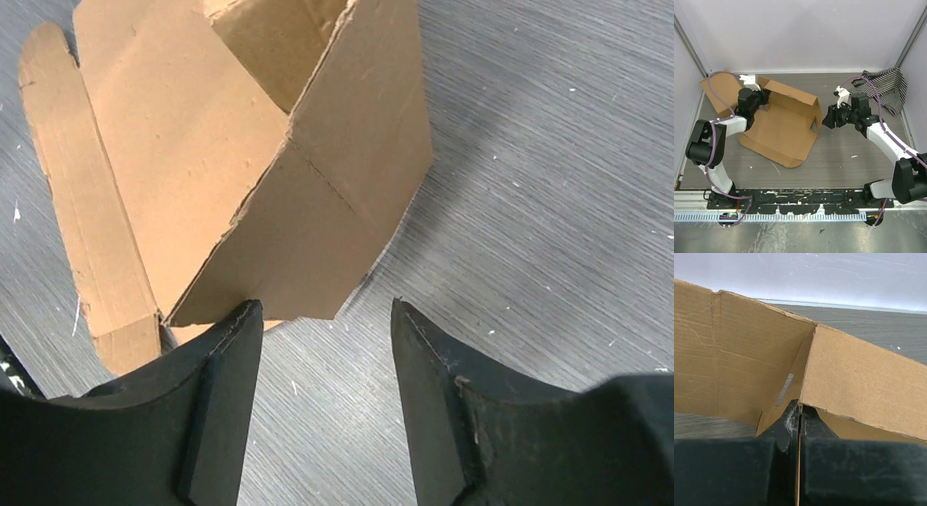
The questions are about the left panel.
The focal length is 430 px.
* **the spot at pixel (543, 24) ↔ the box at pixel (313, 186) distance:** 0.219 meters
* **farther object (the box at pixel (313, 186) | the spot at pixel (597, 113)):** The spot at pixel (597, 113)
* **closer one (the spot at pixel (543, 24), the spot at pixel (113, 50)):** The spot at pixel (543, 24)
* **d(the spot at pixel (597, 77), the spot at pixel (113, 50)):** 0.393 meters
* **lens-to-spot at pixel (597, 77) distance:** 0.250 meters
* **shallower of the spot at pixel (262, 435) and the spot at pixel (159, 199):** The spot at pixel (262, 435)
